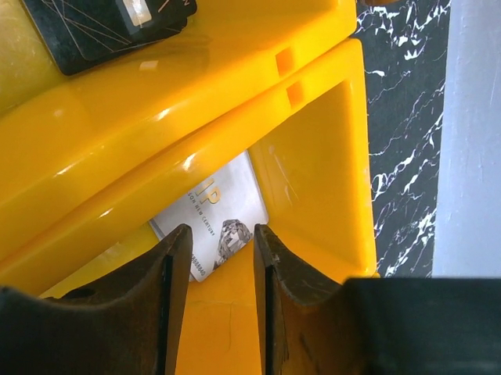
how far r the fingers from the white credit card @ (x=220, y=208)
Roughly 3.3 cm.
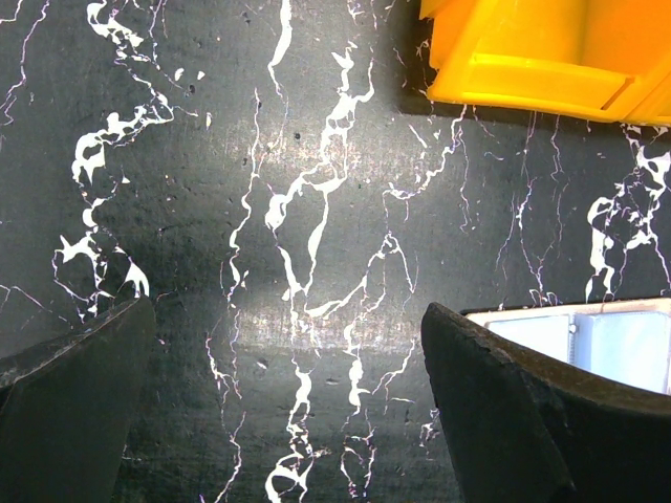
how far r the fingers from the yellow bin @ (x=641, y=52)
Roughly 24.3 cm.
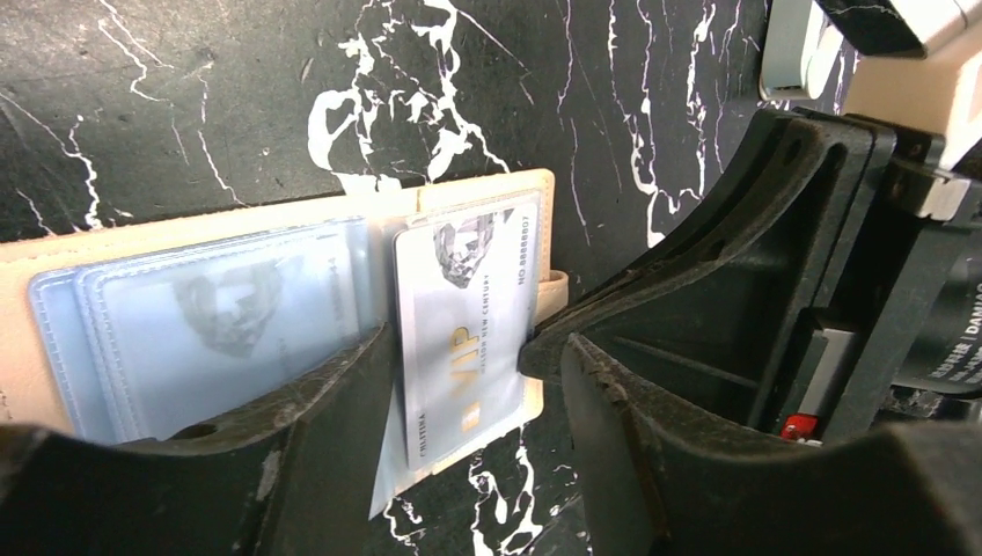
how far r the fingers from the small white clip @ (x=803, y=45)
Roughly 25.7 cm.
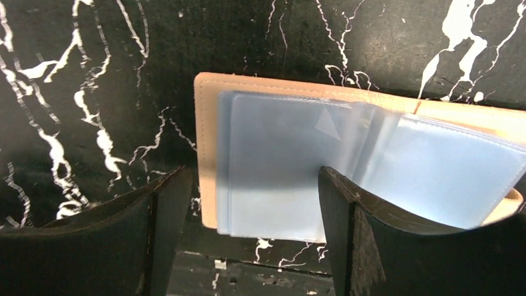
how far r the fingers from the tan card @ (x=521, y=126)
Roughly 12.7 cm.
